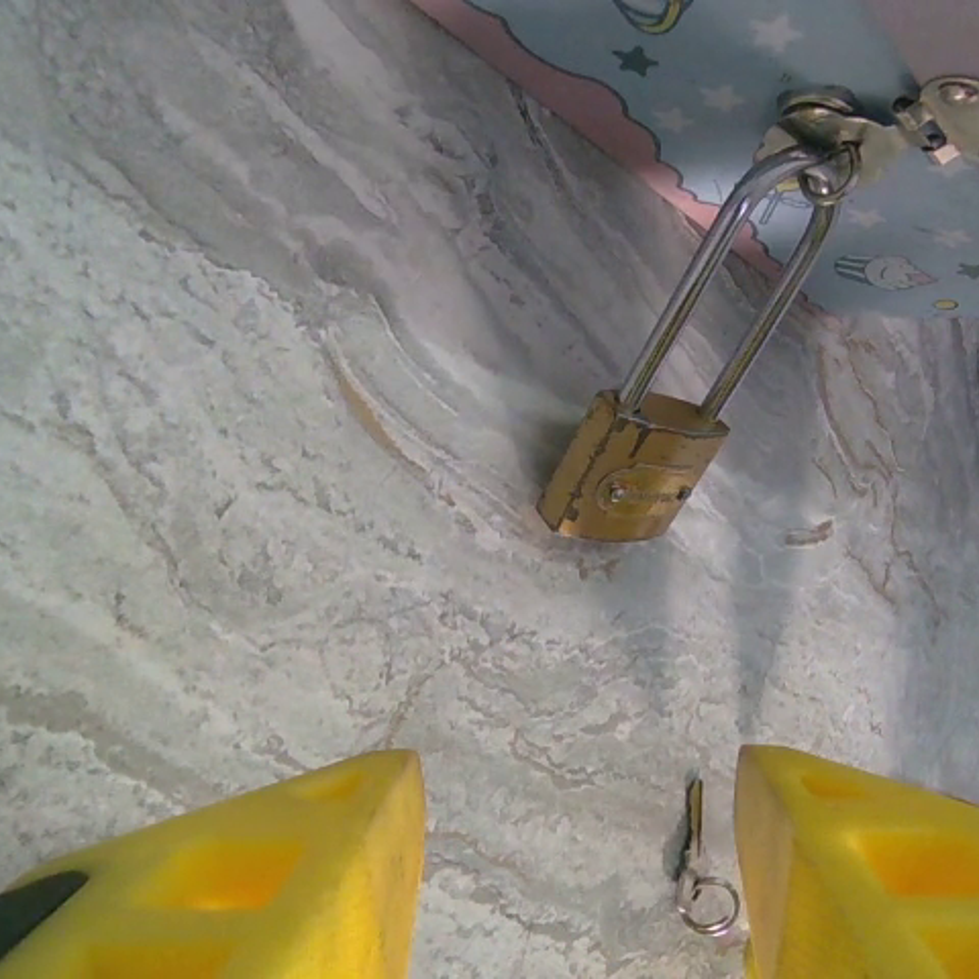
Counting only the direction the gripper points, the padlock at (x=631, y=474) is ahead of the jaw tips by 2 inches.
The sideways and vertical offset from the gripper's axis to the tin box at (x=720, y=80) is 1 inch right and 3 inches up.
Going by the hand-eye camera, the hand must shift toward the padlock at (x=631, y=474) up.
